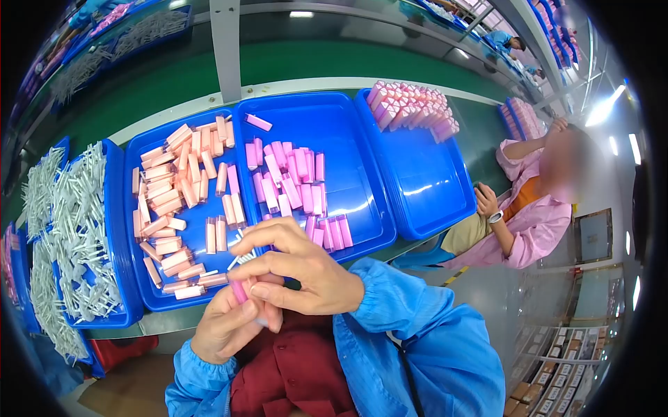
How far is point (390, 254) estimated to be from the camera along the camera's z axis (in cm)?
40.0

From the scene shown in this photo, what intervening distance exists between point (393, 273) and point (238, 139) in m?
0.324

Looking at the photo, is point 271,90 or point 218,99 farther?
point 271,90

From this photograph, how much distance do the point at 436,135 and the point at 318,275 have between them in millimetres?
457

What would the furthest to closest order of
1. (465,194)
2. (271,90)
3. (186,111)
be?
1. (465,194)
2. (271,90)
3. (186,111)

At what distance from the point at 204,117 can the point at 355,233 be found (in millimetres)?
354

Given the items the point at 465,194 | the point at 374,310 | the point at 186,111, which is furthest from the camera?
the point at 465,194

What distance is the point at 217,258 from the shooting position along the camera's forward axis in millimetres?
309

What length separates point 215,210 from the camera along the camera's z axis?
1.068ft

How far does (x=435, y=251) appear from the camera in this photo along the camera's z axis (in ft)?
2.999

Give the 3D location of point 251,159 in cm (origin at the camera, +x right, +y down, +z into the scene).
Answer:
(-12.4, -8.7, 33.5)

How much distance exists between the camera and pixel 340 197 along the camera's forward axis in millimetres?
398

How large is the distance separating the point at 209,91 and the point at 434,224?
0.522 metres

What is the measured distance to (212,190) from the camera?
0.327 meters

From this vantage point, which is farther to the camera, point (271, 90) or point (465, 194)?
point (465, 194)

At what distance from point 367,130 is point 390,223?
0.622 ft

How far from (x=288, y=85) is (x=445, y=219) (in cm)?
46.1

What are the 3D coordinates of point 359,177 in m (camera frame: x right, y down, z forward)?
(0.068, -0.067, 0.412)

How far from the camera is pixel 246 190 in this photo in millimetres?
319

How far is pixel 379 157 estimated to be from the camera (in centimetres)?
39.5

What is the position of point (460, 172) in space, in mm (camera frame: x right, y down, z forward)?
(346, -102, 458)

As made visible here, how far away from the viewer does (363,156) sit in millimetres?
411
